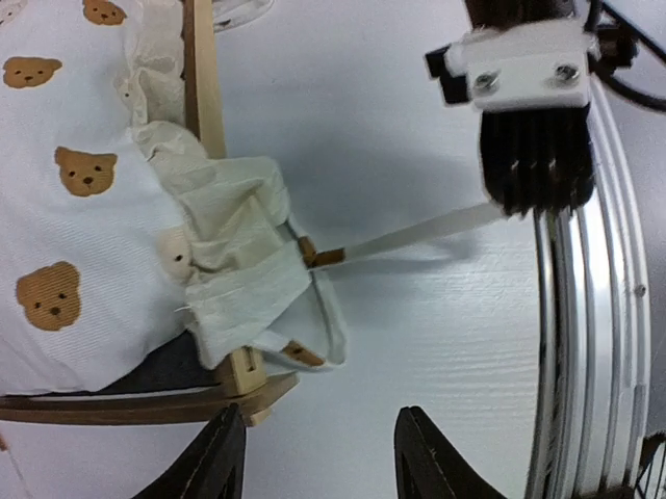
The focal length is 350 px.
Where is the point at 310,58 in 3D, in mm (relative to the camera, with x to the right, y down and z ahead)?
(-13, -192, 335)

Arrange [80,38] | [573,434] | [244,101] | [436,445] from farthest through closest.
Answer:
[244,101], [573,434], [80,38], [436,445]

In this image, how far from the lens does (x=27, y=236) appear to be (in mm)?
133

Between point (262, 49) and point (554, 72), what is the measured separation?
34.2cm

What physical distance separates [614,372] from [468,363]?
0.139m

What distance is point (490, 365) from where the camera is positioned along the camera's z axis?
0.808 feet

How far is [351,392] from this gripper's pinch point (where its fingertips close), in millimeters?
176

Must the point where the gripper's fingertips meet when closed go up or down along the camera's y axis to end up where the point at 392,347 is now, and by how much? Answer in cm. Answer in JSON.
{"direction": "down", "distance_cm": 2.7}

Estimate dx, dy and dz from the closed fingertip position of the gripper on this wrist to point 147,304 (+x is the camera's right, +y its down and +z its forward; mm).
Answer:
(-87, -23, 67)

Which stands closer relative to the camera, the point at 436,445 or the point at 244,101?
the point at 436,445

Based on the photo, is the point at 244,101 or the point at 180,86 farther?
the point at 244,101

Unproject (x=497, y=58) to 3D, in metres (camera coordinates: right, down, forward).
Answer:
(0.058, -0.061, 0.096)

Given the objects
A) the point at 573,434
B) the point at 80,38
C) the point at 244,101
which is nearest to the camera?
the point at 80,38

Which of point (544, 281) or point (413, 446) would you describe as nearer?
point (413, 446)

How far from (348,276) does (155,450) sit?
23.8 cm

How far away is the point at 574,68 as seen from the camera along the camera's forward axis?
0.075 meters

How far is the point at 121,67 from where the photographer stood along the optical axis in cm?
20.0

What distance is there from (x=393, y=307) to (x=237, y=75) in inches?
11.04

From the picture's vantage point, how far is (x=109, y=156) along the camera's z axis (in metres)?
0.171

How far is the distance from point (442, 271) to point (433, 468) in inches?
8.54

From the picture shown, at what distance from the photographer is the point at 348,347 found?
0.867 ft

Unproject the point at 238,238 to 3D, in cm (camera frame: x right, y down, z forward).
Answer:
(-4.0, -0.2, 16.8)

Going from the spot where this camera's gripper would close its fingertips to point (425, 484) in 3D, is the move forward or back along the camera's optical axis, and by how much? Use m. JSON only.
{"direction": "back", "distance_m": 0.023}

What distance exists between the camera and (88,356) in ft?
0.481

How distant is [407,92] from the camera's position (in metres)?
0.312

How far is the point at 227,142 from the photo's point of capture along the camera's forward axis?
32.1 centimetres

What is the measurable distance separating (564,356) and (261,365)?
239mm
